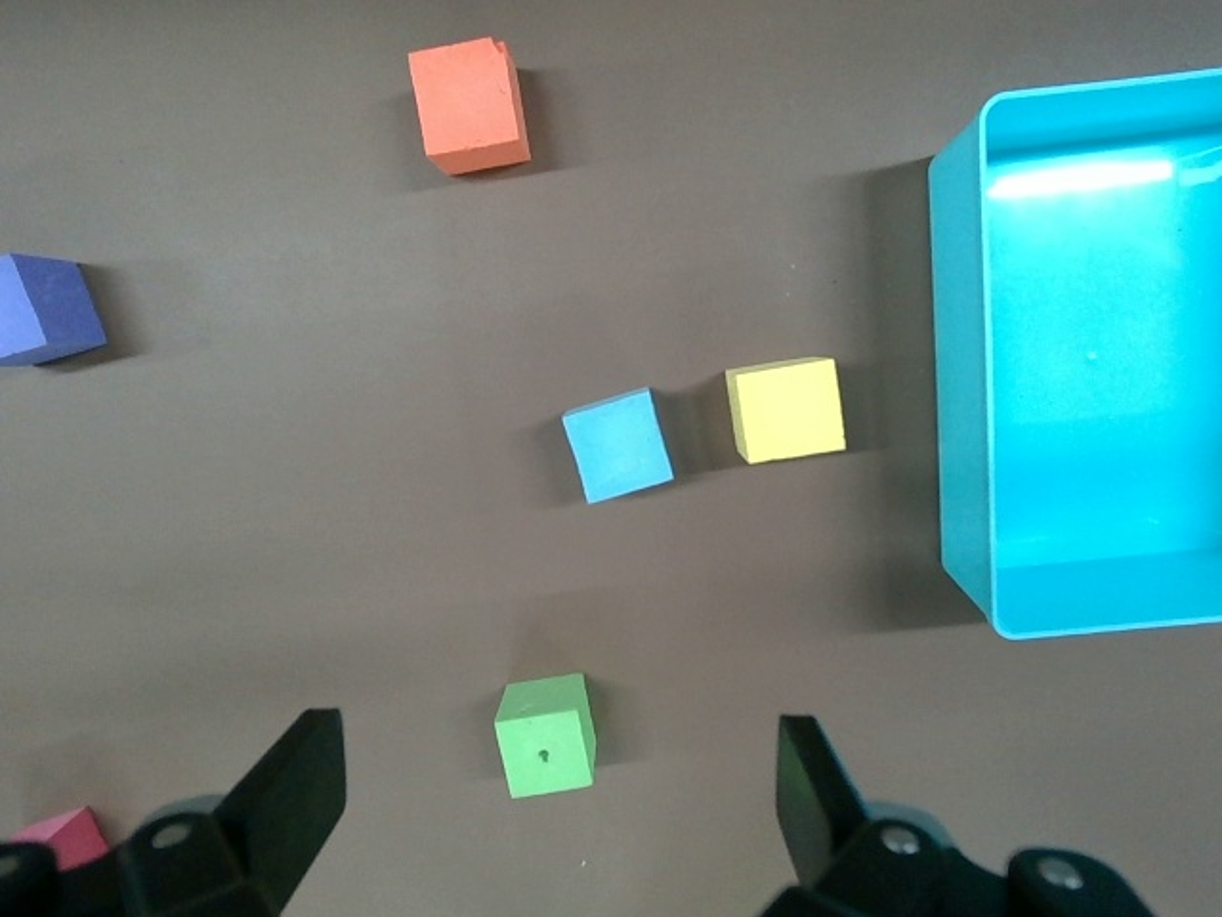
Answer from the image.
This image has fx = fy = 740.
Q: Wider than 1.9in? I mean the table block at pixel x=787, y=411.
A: yep
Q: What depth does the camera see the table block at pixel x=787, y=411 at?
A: Relative to the camera, the table block at pixel x=787, y=411 sits at a depth of 478mm.
